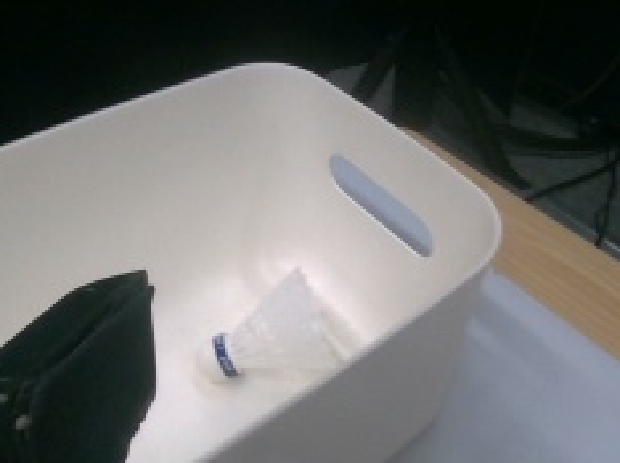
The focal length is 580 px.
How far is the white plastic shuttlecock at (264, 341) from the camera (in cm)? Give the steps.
Physical size: about 8.1 cm
Edge pixels: (204, 372), (323, 313)
Size in pixels = sqrt((323 - 204)^2 + (372 - 313)^2) = 133 px
Depth = focal length * physical size / size in pixels = 580 * 8.1 / 133 = 35.3 cm
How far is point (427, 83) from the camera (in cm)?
151.3
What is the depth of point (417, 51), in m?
1.45
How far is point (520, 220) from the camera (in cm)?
47.7
